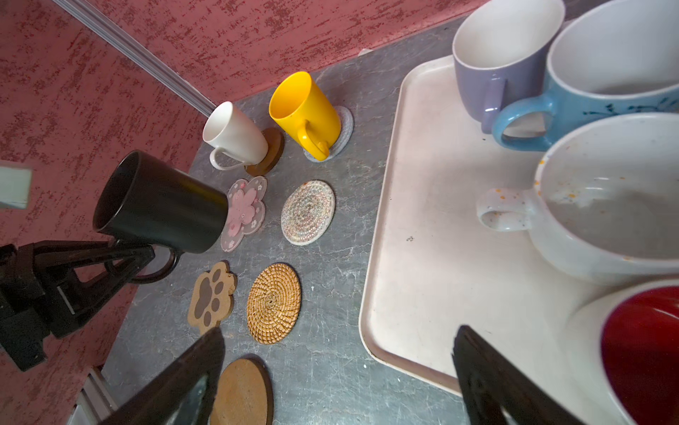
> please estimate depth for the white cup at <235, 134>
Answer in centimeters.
42.6cm.
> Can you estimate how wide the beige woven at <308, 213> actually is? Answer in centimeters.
10.7cm.
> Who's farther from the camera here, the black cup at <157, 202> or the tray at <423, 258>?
The tray.
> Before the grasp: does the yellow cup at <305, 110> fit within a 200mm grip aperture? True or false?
True.
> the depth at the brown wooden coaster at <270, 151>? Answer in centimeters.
49.7cm.
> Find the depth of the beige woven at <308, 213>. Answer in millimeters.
384mm.
